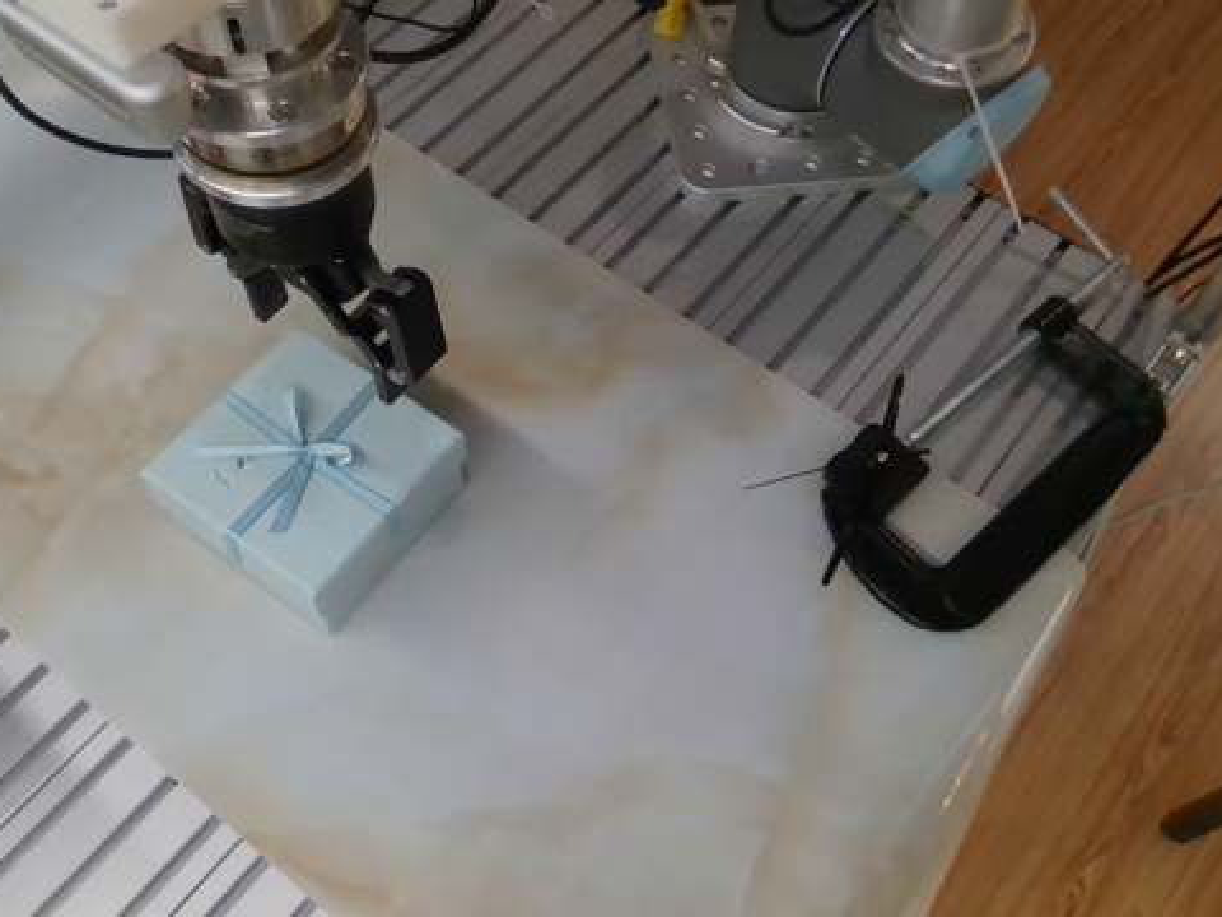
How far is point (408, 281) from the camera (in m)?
0.54
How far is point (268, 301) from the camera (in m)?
0.65
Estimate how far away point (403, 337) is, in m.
0.56
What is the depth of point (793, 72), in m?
0.94
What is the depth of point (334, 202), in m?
0.51
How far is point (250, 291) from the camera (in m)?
0.63
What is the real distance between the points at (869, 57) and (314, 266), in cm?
52.0
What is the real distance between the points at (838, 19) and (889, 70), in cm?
7.5
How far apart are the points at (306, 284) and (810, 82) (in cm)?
53.7
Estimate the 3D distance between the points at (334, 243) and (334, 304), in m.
0.04
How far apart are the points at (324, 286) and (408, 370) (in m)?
0.06
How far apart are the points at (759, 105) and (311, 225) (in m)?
0.59
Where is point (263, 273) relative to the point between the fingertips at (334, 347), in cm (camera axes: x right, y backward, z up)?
-3.6, 1.5, 3.8
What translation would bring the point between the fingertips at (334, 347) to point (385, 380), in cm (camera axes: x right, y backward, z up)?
3.3, 3.8, -2.1
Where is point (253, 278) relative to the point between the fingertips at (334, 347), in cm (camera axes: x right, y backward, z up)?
-4.0, 2.0, 3.5
